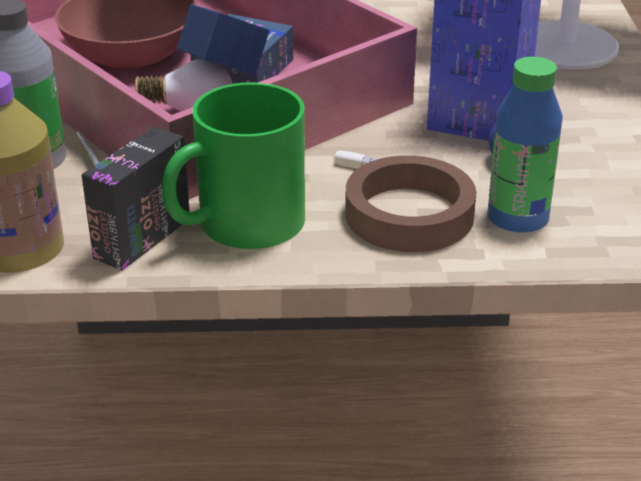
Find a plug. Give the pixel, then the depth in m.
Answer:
(351, 159), 0.965 m

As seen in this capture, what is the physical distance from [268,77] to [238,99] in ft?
0.65

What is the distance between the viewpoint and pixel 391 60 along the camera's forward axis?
40.06 inches

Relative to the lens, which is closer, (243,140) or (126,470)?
(243,140)

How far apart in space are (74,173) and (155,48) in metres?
0.17

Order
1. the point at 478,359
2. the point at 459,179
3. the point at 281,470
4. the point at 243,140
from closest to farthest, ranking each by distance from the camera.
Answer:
the point at 243,140 → the point at 459,179 → the point at 281,470 → the point at 478,359

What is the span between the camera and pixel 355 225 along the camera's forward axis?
89.0cm

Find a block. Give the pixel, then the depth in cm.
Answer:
(223, 39), 97.7 cm

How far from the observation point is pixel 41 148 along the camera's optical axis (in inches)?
32.26

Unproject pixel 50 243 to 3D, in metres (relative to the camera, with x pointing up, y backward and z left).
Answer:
(-0.002, -0.858, 0.198)

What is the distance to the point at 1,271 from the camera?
33.60 inches

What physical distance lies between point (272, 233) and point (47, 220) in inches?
6.45

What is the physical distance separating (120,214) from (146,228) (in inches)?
1.43

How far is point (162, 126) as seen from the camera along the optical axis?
35.21 inches

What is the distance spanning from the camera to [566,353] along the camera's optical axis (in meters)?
1.95

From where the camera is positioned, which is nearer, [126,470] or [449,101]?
[449,101]

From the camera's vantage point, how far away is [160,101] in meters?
1.02

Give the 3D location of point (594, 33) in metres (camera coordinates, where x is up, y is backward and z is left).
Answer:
(0.207, -1.167, -0.274)

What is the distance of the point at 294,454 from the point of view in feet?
5.76
